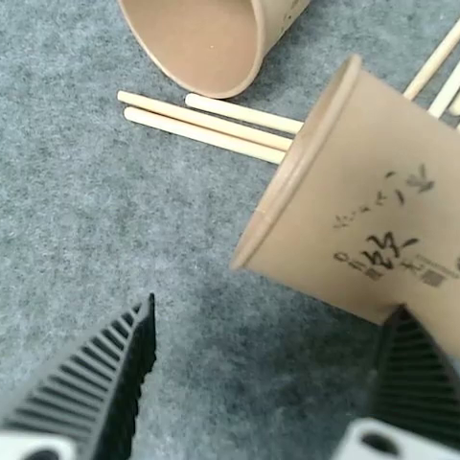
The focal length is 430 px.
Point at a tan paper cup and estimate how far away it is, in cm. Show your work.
Pixel: (384, 212)
Endpoints: (364, 318), (442, 123)
Span in pixels = √((442 - 364)² + (318 - 123)²) = 210 px
Actual span ≈ 5.0 cm
Distance from the camera = focal length · actual span / span in pixels = 430 · 5.0 / 210 = 10.2 cm
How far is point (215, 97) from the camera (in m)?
0.173
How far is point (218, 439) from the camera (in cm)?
14.2
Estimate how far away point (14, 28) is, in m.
0.195
